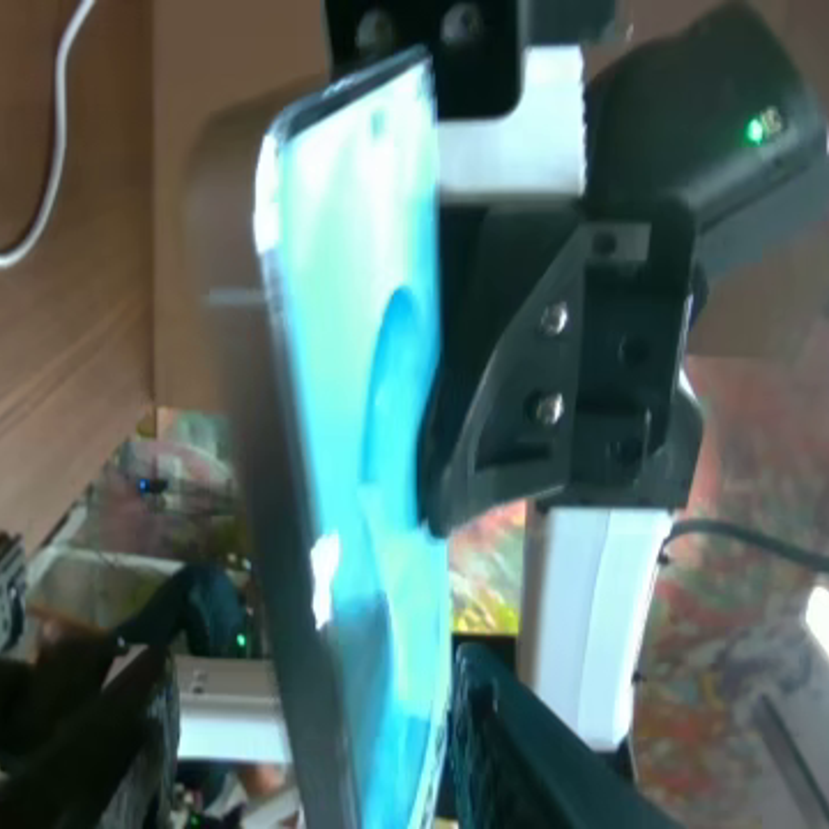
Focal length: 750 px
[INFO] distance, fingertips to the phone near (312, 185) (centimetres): 6
